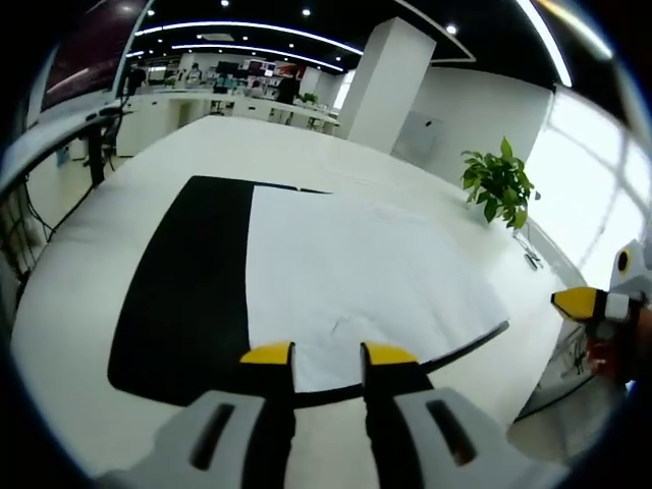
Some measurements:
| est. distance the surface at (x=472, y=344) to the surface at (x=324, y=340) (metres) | 0.19 |
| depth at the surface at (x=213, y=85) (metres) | 3.59 |
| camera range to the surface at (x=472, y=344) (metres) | 0.20 |
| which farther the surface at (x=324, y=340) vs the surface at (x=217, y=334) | surface at (x=324, y=340) |
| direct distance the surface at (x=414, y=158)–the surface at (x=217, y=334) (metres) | 3.71 |
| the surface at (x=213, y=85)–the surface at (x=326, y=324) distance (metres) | 5.94 |
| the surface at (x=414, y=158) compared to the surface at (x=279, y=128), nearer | surface at (x=279, y=128) |
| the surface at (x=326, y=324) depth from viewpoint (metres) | 0.17 |
